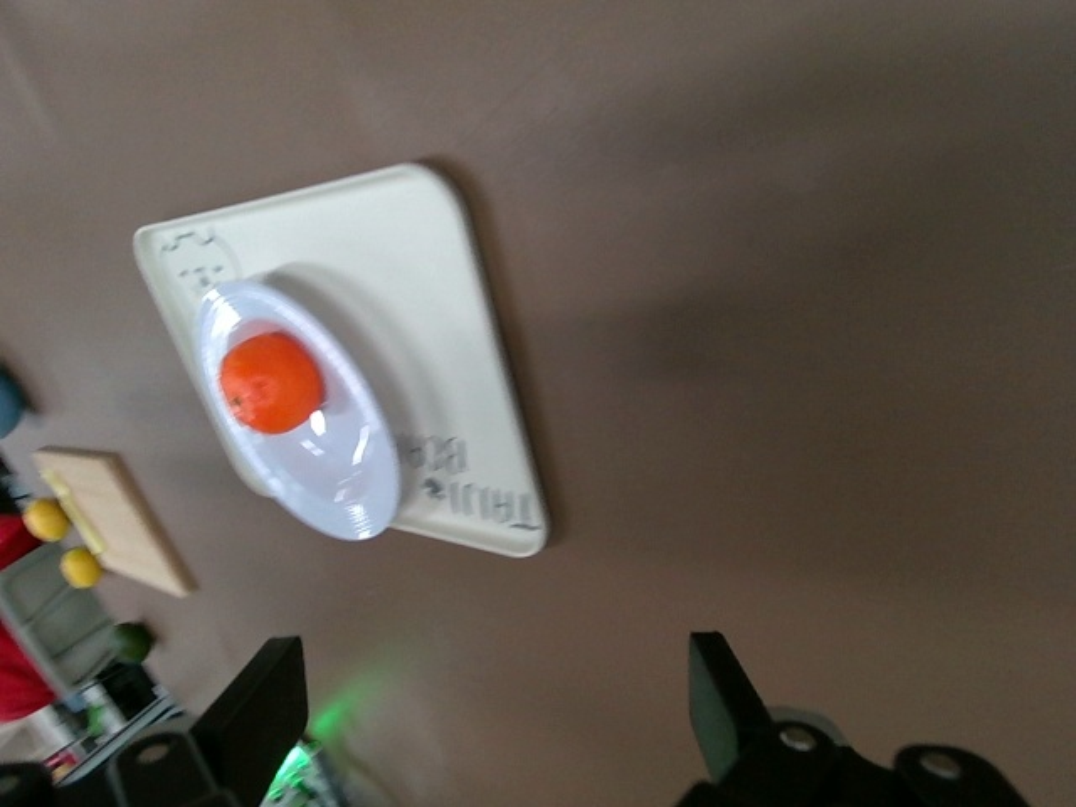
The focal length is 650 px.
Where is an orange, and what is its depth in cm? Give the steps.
Position in the image: (271, 379)
Endpoints: (251, 337), (292, 428)
Apparent size = √((292 - 251)² + (428 - 337)²) = 100 px
Physical size ≈ 7.1 cm
Distance = focal length · physical size / apparent size = 650 · 7.1 / 100 = 46.1 cm
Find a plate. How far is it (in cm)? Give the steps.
Position in the image: (330, 469)
Endpoints: (207, 295), (387, 523)
Apparent size = √((387 - 207)² + (523 - 295)²) = 290 px
Physical size ≈ 23.2 cm
Distance = focal length · physical size / apparent size = 650 · 23.2 / 290 = 52.0 cm
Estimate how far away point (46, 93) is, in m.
0.55
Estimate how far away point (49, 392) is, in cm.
92.6
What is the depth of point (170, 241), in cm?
53.6
